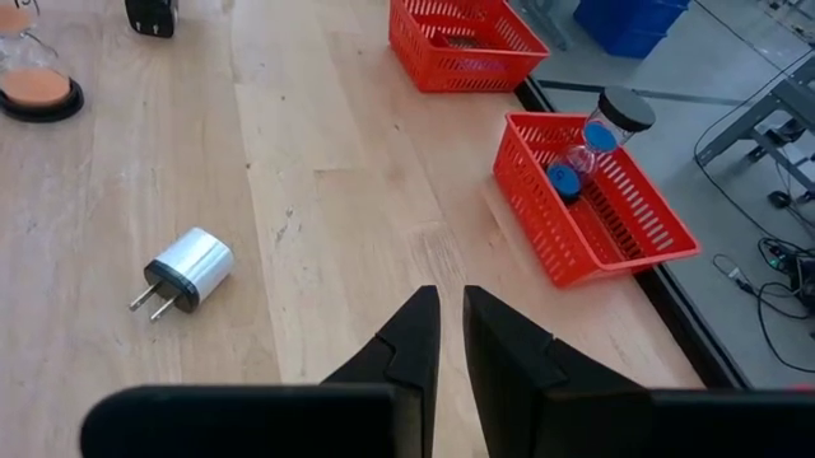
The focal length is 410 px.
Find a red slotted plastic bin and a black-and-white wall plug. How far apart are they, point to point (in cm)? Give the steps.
Red slotted plastic bin: at (618, 233), depth ≈ 36.2 cm
Black-and-white wall plug: at (187, 271), depth ≈ 21.2 cm
Difference across the image ≈ 29.9 cm
Depth difference = 36.2 − 21.2 = 15.0 cm
Straight-line distance = √(difference across the image² + depth difference²) = √(29.9² + 15.0²) = 33.5 cm
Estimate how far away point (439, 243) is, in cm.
30.9
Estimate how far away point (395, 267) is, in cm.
28.4
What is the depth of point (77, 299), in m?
0.213
